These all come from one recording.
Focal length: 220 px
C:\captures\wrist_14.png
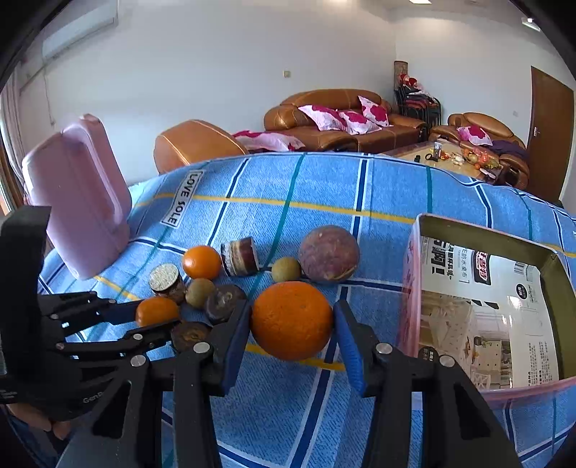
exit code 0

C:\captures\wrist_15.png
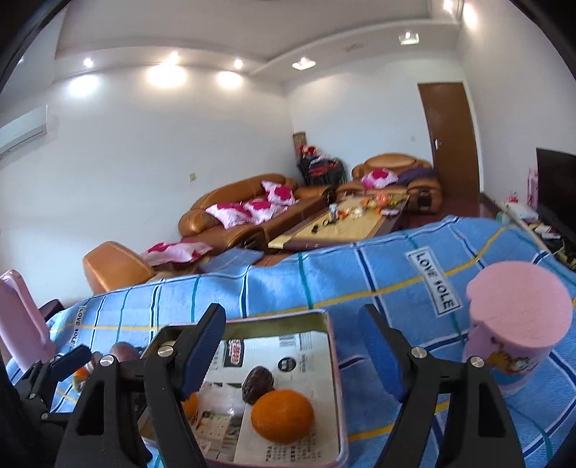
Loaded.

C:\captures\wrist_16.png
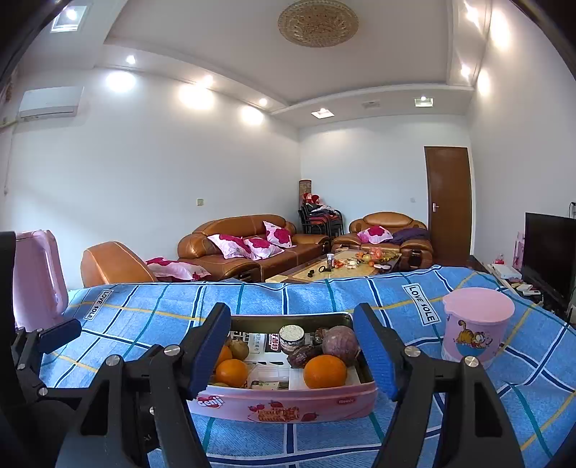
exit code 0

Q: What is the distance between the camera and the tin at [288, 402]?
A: The tin at [288, 402] has a depth from the camera of 0.16 meters.
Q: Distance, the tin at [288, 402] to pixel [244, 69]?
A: As the crow flies, the tin at [288, 402] to pixel [244, 69] is 3.36 meters.
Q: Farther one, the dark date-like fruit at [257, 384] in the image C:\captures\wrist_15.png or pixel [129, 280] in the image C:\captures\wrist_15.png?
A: Of the dark date-like fruit at [257, 384] in the image C:\captures\wrist_15.png and pixel [129, 280] in the image C:\captures\wrist_15.png, the camera is farther from pixel [129, 280] in the image C:\captures\wrist_15.png.
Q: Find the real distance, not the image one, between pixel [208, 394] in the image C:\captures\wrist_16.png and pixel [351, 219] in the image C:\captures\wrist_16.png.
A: The Euclidean distance from pixel [208, 394] in the image C:\captures\wrist_16.png to pixel [351, 219] in the image C:\captures\wrist_16.png measures 4.30 meters.
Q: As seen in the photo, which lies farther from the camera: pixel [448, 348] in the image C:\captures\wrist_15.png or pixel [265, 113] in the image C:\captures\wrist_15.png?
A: From the camera's viewpoint, the farther of pixel [448, 348] in the image C:\captures\wrist_15.png and pixel [265, 113] in the image C:\captures\wrist_15.png is pixel [265, 113] in the image C:\captures\wrist_15.png.
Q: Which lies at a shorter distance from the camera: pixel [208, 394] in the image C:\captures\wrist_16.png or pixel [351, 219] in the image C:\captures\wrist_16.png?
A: Of pixel [208, 394] in the image C:\captures\wrist_16.png and pixel [351, 219] in the image C:\captures\wrist_16.png, nearest the camera position is pixel [208, 394] in the image C:\captures\wrist_16.png.
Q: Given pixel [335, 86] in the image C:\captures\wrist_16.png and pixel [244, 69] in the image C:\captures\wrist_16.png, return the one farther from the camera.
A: Depth comparison of pixel [335, 86] in the image C:\captures\wrist_16.png and pixel [244, 69] in the image C:\captures\wrist_16.png: the farther is pixel [335, 86] in the image C:\captures\wrist_16.png.
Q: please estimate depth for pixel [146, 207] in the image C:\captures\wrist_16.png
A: Pixel [146, 207] in the image C:\captures\wrist_16.png has a depth from the camera of 2.05 meters.
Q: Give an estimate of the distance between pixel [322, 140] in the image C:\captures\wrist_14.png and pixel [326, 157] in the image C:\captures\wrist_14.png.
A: The vector from pixel [322, 140] in the image C:\captures\wrist_14.png to pixel [326, 157] in the image C:\captures\wrist_14.png has a length of 1.63 meters.
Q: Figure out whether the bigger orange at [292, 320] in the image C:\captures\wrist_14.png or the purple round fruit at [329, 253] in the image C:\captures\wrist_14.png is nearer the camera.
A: Measured from the camera, the closer of the purple round fruit at [329, 253] in the image C:\captures\wrist_14.png and the bigger orange at [292, 320] in the image C:\captures\wrist_14.png is the bigger orange.
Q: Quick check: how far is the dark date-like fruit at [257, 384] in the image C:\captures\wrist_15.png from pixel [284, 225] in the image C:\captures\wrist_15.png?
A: The direct distance between the dark date-like fruit at [257, 384] in the image C:\captures\wrist_15.png and pixel [284, 225] in the image C:\captures\wrist_15.png works out to 2.26 meters.
